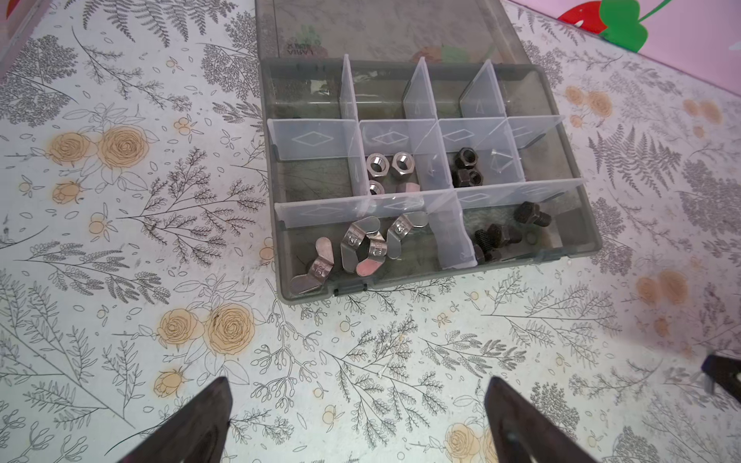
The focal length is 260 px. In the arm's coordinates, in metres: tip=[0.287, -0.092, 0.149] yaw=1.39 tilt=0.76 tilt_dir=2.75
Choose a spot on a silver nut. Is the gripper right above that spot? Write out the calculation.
Silver nut: at (402, 164)
Spot straight below the gripper: (331, 347)
Error right in the image: about 0.069 m
Error up in the image: about 0.168 m
Image right, in the arm's axes = (cos(yaw), sin(yaw)) = (cos(1.39), sin(1.39)) = (0.180, 0.984)
Image up, in the arm's axes = (-sin(yaw), cos(yaw)) = (-0.984, 0.180)
Move = error right * image right + error up * image up = 0.069 * (0.180, 0.984) + 0.168 * (-0.984, 0.180) = (-0.153, 0.098) m
Target = tip + move = (0.287, -0.092) + (-0.153, 0.098) = (0.134, 0.006) m
Length of the move = sqrt((-0.153)^2 + 0.098^2) = 0.182 m
Lined up (within 0.02 m)? 0.182 >= 0.02, so no
